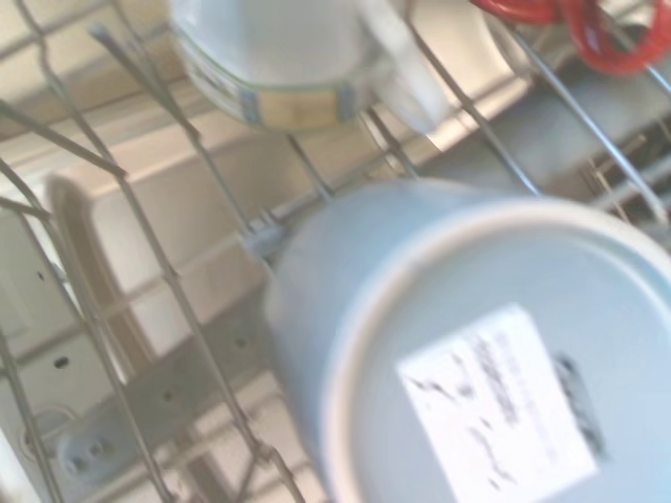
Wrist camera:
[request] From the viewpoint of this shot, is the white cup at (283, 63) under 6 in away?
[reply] no
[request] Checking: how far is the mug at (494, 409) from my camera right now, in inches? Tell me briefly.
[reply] That's 4.5 in.
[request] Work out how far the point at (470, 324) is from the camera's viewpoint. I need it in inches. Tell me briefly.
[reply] Estimated at 4.4 in.
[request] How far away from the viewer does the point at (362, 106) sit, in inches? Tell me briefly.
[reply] That's 8.4 in.
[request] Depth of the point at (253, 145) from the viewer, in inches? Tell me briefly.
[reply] Its depth is about 19.9 in.
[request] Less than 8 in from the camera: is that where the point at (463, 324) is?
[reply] yes
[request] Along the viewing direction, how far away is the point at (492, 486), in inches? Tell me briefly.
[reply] Maybe 4.5 in.
